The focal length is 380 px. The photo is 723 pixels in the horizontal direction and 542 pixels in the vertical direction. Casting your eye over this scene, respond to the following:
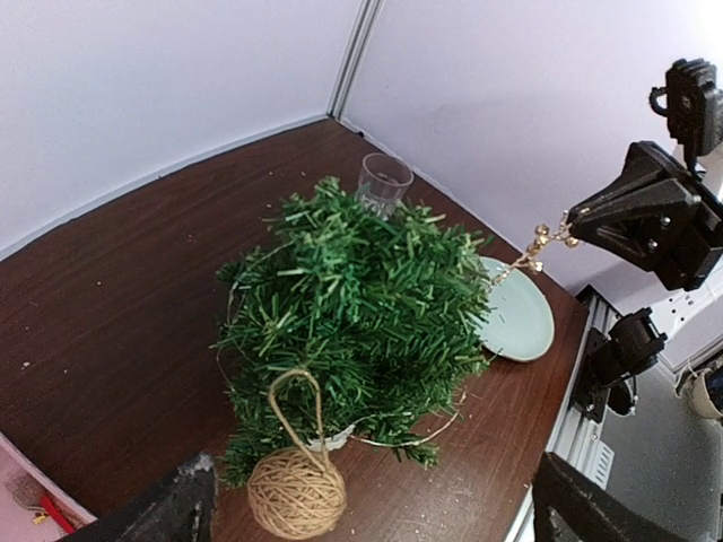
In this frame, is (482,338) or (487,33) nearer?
(482,338)

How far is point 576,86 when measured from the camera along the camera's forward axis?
54.0 centimetres

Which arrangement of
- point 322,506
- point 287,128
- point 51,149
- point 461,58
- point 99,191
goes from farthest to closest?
point 287,128
point 461,58
point 99,191
point 51,149
point 322,506

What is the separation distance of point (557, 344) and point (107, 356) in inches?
25.55

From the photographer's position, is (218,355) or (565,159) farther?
(565,159)

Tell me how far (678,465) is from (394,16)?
105.3 cm

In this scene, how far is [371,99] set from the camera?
79.8cm

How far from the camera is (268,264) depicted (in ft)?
0.70

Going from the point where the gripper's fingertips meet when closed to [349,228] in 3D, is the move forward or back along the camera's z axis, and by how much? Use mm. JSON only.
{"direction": "forward", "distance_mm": 89}

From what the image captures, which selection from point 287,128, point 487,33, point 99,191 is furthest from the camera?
point 287,128

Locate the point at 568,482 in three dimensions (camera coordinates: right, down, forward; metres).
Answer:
(0.046, 0.047, 0.073)

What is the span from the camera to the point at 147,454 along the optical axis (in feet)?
0.99

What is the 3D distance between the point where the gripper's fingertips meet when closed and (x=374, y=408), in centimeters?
13.5

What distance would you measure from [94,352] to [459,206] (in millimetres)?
666

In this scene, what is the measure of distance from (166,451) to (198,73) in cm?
53.0

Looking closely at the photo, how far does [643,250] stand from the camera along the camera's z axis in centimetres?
21.0

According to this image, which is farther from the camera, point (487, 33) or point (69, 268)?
point (487, 33)

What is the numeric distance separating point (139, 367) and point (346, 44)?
2.434ft

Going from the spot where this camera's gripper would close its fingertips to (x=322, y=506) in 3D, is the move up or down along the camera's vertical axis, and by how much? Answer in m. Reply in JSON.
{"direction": "down", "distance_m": 0.063}

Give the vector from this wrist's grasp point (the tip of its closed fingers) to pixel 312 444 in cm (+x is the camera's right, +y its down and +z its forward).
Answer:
(-3.4, 3.6, 10.3)

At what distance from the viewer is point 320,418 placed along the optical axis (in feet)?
0.58

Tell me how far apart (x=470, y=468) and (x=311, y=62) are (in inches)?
30.07

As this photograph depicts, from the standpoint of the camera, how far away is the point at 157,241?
460mm

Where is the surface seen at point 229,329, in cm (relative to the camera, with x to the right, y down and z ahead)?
(-7.7, 2.5, 19.8)

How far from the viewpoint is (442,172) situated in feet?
2.58

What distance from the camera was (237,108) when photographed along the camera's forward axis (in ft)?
2.04

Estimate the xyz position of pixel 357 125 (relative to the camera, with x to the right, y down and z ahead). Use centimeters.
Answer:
(-3.2, -37.3, 85.3)
